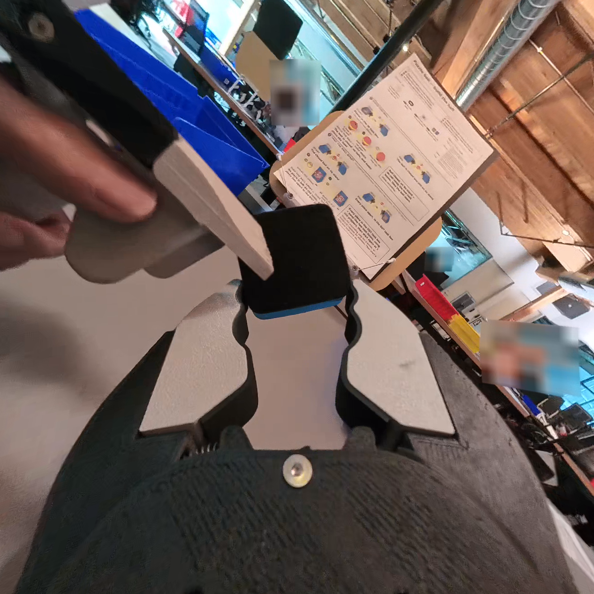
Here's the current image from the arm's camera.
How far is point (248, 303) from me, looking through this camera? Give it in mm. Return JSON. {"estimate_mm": 115}
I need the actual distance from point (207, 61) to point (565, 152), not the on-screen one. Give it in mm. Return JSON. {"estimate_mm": 4410}
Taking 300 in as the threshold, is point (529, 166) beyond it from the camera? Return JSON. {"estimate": false}
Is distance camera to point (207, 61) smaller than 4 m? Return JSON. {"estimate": true}
